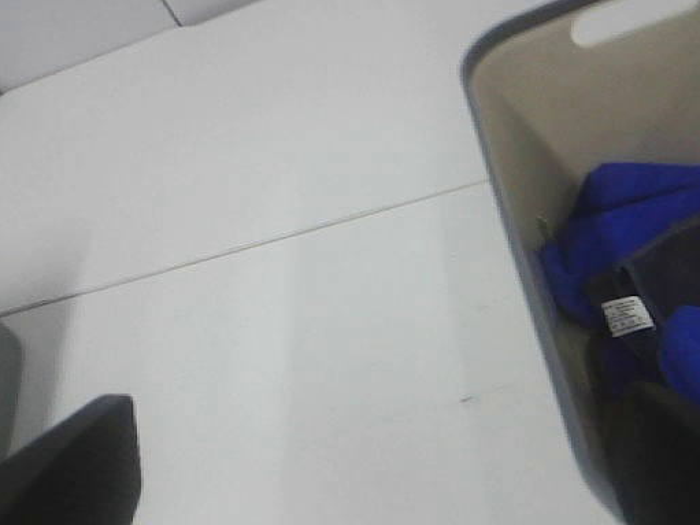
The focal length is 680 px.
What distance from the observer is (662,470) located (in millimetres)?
103

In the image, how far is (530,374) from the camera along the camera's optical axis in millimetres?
506

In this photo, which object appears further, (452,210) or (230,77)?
(230,77)

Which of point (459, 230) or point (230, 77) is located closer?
point (459, 230)

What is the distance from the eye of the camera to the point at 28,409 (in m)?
0.68

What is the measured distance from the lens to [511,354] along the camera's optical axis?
52.2 centimetres

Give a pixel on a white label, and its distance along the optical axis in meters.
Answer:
[628, 315], 0.460 meters

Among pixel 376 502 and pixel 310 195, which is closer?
pixel 376 502

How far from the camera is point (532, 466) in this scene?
0.47 m

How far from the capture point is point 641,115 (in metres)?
0.50

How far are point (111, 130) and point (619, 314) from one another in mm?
752

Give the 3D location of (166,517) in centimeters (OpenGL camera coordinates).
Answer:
(-14.3, -19.9, -54.4)

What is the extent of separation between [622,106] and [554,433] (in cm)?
24.0

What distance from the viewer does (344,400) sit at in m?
0.55

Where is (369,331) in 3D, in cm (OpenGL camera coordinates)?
(1.6, -5.9, -58.6)

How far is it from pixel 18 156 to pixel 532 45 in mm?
821

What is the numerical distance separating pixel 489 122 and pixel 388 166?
27.4 centimetres

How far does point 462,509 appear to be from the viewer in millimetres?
466
